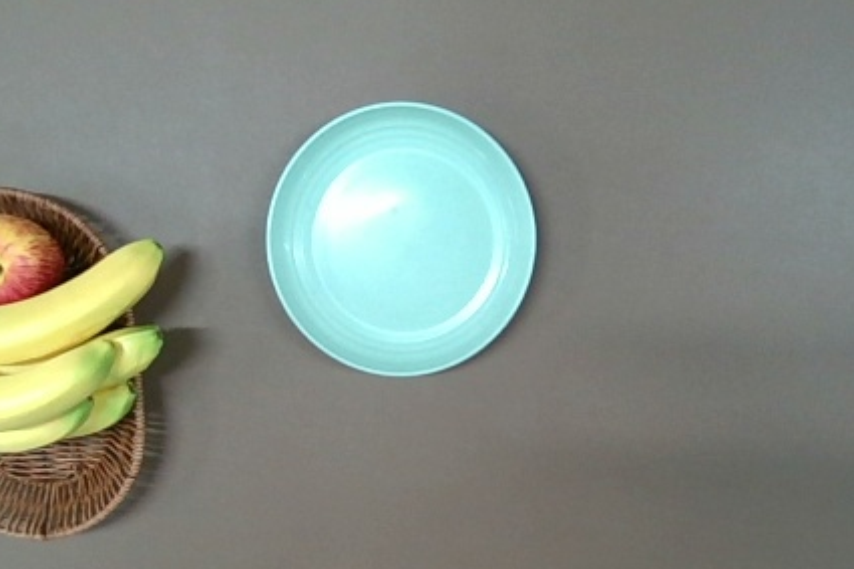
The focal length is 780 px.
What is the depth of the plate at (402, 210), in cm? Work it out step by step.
Real size ≈ 19.7 cm
Opposite edges: (401, 103), (401, 374)
Size in pixels = 374 − 103 = 271 px
Distance from the camera = focal length × real size ÷ size in pixels = 780 × 19.7 ÷ 271 = 56.7 cm
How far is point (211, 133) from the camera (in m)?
0.590
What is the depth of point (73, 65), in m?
0.587
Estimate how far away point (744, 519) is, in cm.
61.4
